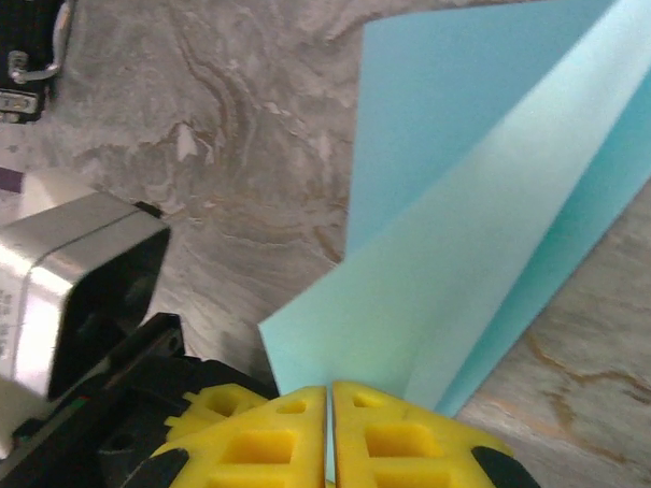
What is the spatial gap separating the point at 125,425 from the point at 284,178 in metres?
0.096

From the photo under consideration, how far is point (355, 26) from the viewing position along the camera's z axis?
0.120m

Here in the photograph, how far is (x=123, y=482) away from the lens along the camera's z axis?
0.384 feet

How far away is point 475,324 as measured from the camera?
0.099 metres

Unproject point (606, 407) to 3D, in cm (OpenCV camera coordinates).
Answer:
(5.6, 3.3, 8.3)

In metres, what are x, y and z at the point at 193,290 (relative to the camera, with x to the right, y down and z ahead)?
(-0.071, 0.025, 0.225)

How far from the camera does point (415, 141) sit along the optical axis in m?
0.108

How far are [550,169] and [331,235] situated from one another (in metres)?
0.070

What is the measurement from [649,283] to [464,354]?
0.041m

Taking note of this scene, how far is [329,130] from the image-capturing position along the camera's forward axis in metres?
0.133

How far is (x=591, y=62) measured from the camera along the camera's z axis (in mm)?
78

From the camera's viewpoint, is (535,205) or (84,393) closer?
(535,205)

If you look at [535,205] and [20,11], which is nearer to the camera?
[535,205]

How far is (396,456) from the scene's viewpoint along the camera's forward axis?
7.3 centimetres

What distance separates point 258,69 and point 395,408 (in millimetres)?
131

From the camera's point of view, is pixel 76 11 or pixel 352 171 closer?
pixel 352 171

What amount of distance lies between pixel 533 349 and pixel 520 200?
0.110 feet

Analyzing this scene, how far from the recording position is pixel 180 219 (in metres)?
0.226

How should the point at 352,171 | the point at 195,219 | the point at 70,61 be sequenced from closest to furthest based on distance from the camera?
the point at 352,171
the point at 195,219
the point at 70,61

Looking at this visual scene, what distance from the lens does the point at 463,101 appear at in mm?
98

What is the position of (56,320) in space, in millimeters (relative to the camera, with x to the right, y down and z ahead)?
(-58, 17, 90)

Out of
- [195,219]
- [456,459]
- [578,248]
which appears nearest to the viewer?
[456,459]

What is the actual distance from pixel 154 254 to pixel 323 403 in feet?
0.225
